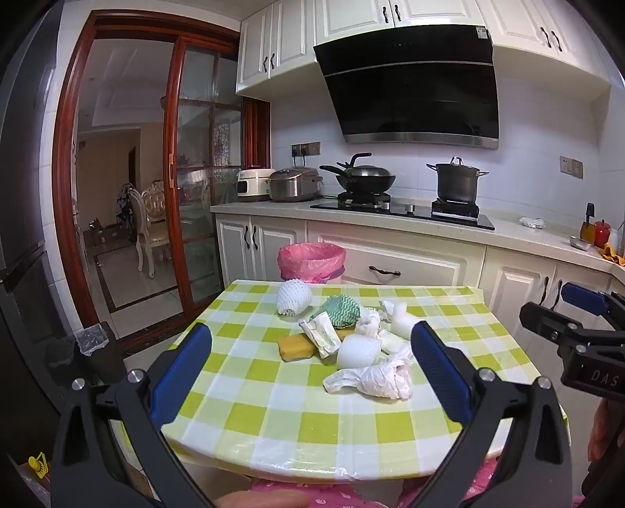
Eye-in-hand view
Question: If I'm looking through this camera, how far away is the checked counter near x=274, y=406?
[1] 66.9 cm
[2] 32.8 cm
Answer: [2]

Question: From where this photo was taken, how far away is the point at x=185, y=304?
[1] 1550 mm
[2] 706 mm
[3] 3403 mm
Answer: [1]

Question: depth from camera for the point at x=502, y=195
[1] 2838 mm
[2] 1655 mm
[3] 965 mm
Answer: [3]

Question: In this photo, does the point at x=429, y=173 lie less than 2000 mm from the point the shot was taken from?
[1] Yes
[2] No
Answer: [1]

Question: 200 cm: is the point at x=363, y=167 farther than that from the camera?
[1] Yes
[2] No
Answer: [2]

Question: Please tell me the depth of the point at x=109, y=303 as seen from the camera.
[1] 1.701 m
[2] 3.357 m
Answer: [1]

